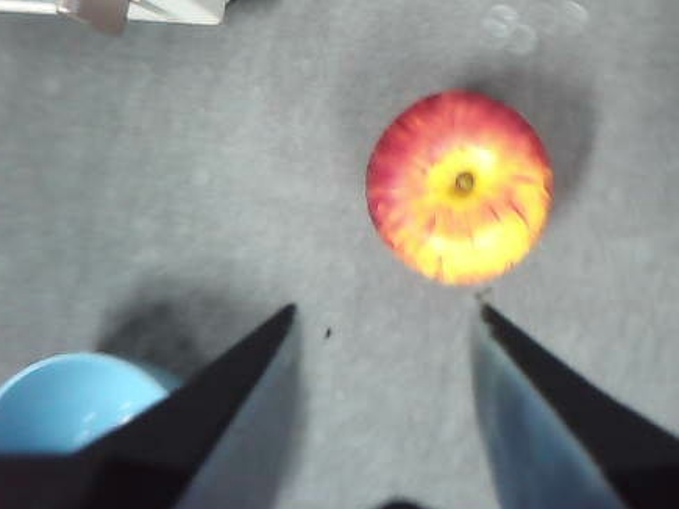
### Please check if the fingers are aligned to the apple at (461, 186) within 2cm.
No

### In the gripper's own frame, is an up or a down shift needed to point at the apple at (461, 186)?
Down

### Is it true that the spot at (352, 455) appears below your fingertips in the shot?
Yes

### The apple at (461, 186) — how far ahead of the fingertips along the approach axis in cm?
12.7cm

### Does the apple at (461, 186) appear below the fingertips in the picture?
No

